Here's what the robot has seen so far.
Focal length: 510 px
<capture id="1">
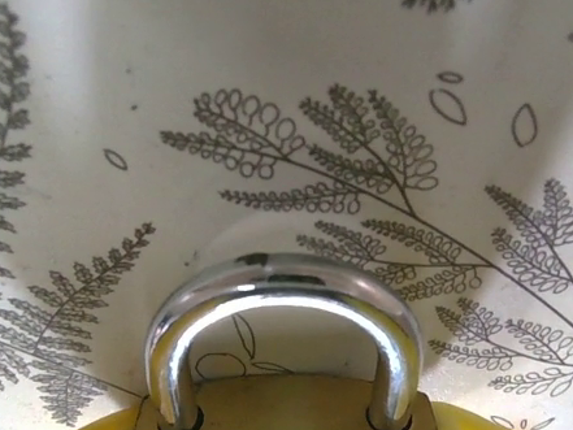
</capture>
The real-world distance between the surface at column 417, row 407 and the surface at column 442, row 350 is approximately 1 centimeter.
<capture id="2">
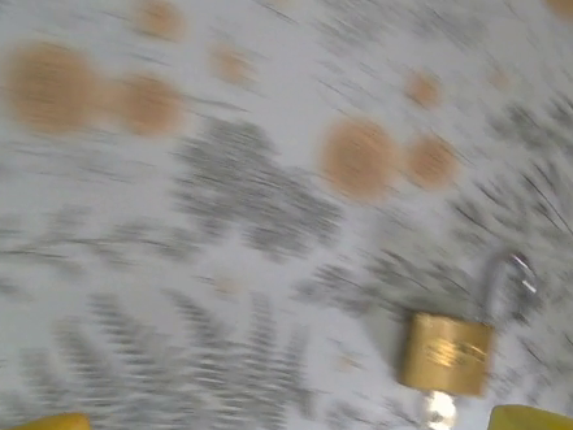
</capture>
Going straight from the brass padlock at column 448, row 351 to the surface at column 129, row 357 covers 16 centimeters.
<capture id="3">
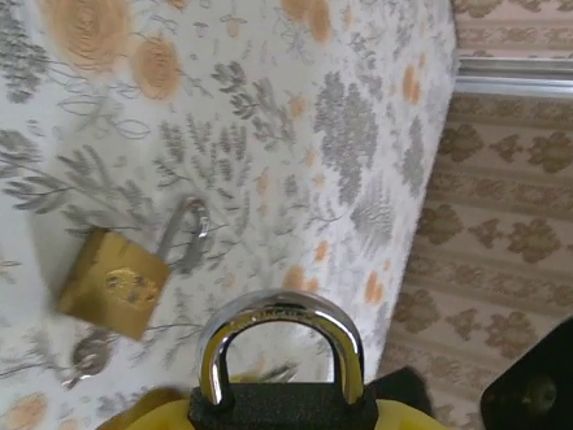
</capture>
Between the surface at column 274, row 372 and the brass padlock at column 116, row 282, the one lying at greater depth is the surface at column 274, row 372.
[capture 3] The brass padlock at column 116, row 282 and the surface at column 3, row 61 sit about 9 centimeters from each other.
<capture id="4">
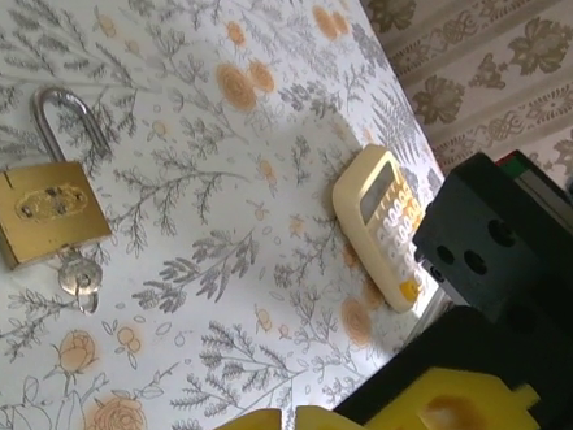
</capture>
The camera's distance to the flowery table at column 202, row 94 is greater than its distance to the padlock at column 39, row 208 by 14 centimeters.
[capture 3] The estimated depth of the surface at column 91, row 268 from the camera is 21 centimeters.
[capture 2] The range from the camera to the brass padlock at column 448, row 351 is 26 centimeters.
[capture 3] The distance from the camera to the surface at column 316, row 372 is 49 centimeters.
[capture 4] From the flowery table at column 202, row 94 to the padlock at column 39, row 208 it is 17 centimeters.
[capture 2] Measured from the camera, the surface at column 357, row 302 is 26 centimeters away.
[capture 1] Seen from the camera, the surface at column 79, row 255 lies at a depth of 7 centimeters.
